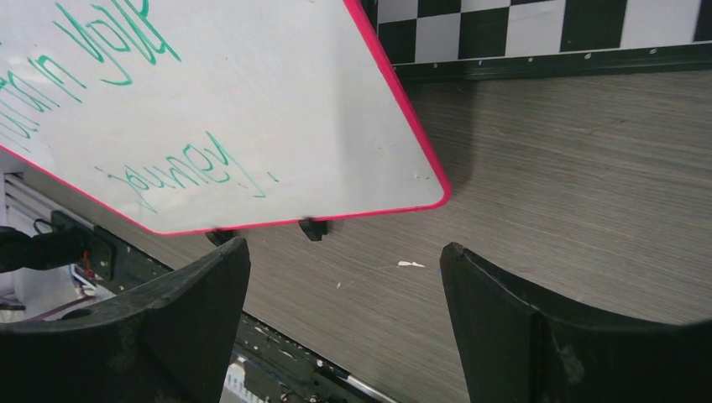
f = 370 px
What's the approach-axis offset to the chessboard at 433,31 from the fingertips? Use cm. 21.6cm.
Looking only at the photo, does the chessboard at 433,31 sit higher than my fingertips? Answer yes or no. Yes.
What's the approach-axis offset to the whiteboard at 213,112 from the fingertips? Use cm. 13.9cm.
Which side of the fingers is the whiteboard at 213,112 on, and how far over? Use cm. Left by 9.7cm.
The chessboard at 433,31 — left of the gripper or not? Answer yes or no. No.
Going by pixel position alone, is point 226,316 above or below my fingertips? Below.
